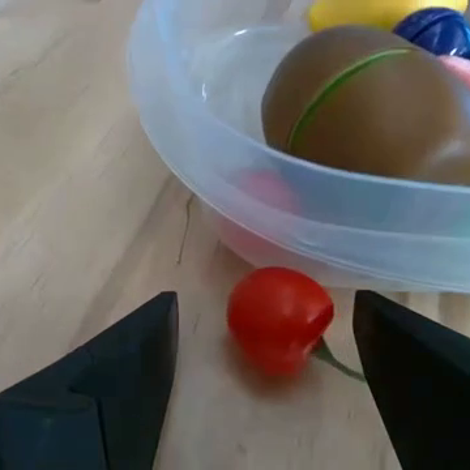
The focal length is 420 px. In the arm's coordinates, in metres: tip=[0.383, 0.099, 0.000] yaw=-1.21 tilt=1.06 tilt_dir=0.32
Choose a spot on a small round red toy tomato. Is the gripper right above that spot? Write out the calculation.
Small round red toy tomato: pixel (281, 317)
Going straight down, the gripper lands at: (272, 308)
Gap right in the picture ≈ 0.001 m
Gap up in the picture ≈ -0.007 m
Picture right, in the arm's axes = (cos(yaw), sin(yaw)) = (cos(-1.21), sin(-1.21)) = (0.353, -0.936)
Picture up, in the arm's axes = (-sin(yaw), cos(yaw)) = (0.936, 0.353)
Move = gap right × picture right + gap up × picture up = 0.001 × (0.353, -0.936) + (-0.007) × (0.936, 0.353) = (-0.006, -0.003) m
Target = tip + move = (0.383, 0.099) + (-0.006, -0.003) = (0.377, 0.096) m
Distance to move = √((-0.006)² + (-0.003)²) = 0.007 m
Lined up (within 0.02 m)? 0.007 < 0.02, so yes
